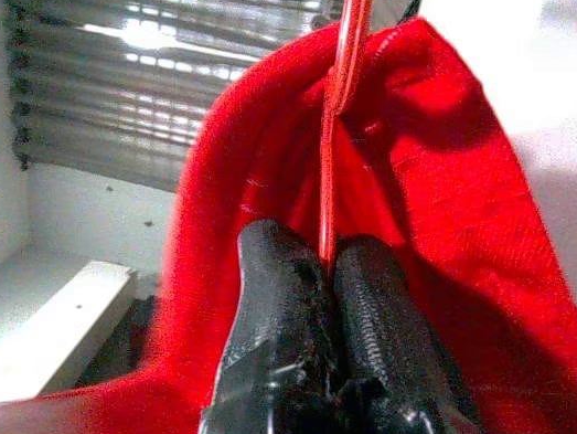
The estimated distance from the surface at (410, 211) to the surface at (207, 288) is 5.8 centimeters.
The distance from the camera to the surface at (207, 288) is 11.7 centimeters.
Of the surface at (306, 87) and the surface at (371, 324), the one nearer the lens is the surface at (371, 324).
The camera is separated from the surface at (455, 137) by 11.0 centimeters.
